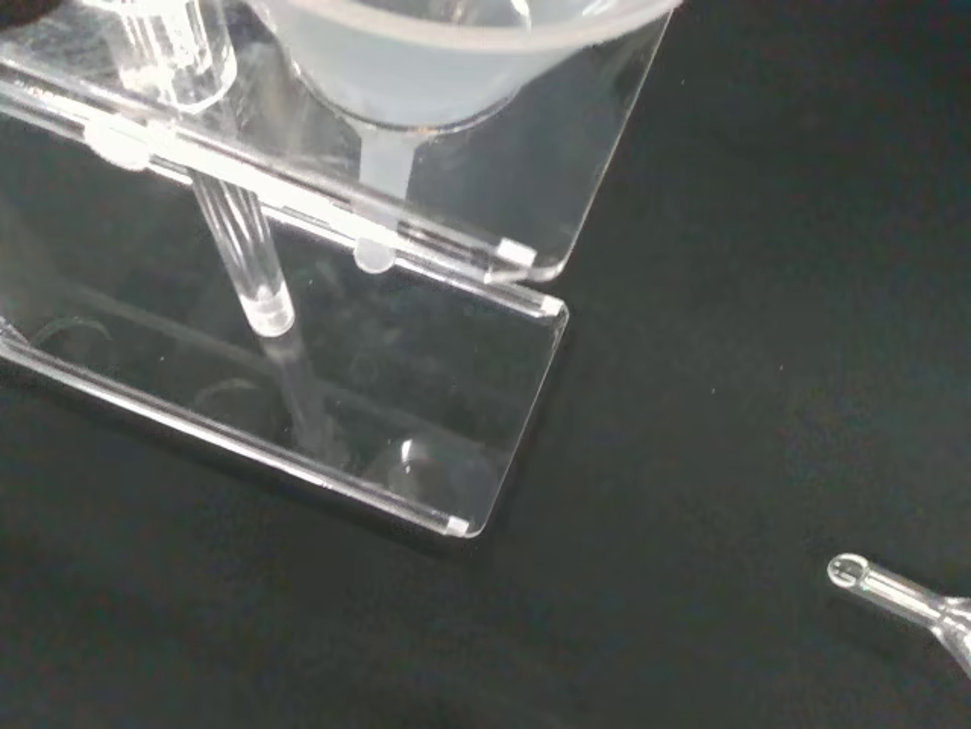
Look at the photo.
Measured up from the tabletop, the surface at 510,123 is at 17.6 cm.
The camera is 31.4 cm above the tabletop.
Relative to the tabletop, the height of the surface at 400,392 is 0.0 cm.
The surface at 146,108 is 17.0 cm above the tabletop.
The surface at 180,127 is 17.1 cm above the tabletop.
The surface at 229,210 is 8.3 cm above the tabletop.
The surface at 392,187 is 17.4 cm above the tabletop.
